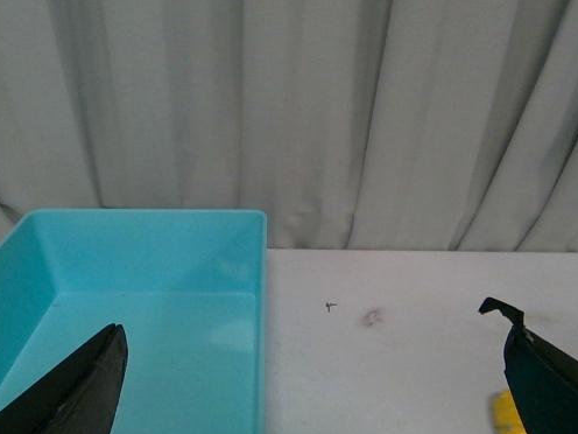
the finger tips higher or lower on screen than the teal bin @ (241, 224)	lower
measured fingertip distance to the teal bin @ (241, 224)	38 cm
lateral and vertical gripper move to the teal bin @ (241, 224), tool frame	3 cm to the left, 16 cm down
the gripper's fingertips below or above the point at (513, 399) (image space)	above
